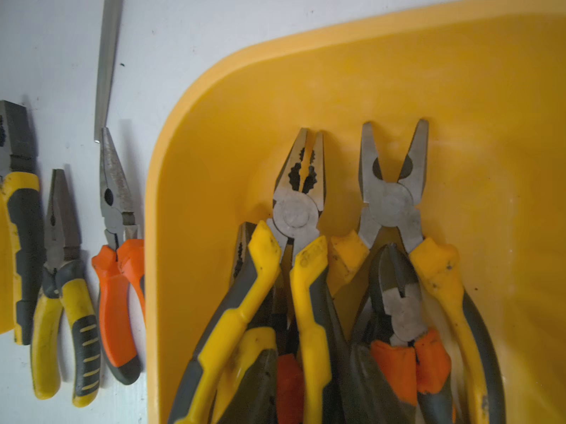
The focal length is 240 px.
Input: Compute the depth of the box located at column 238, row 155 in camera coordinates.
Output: Depth: 0.119 m.
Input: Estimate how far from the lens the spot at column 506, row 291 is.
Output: It's roughly 0.106 m from the lens.
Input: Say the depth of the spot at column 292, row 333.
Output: Looks like 0.108 m.
